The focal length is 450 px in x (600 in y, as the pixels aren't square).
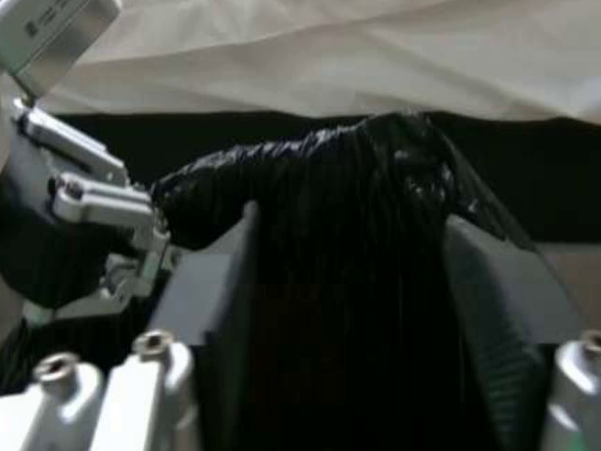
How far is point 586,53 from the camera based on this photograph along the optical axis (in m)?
0.54

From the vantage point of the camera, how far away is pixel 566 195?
59.6 centimetres

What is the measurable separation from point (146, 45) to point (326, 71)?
0.20m

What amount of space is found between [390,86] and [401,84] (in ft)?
0.04

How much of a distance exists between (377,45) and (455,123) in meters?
0.13

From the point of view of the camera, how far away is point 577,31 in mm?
534

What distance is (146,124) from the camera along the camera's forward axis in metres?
0.55

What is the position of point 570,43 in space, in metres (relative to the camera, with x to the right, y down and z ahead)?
(0.327, -0.166, 0.536)

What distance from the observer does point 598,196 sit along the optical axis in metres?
0.60

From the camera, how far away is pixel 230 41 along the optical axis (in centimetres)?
49.3

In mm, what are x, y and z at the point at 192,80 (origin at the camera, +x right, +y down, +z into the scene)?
(-121, -121, 514)

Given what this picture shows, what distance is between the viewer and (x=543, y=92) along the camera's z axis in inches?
21.18

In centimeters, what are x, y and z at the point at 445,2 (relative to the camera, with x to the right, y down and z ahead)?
(16.2, -18.6, 50.5)

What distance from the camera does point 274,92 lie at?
1.733 ft

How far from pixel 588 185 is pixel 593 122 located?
7.7cm

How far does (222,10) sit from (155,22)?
72 mm

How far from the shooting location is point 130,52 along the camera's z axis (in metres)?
0.50

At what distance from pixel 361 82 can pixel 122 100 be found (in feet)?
0.90
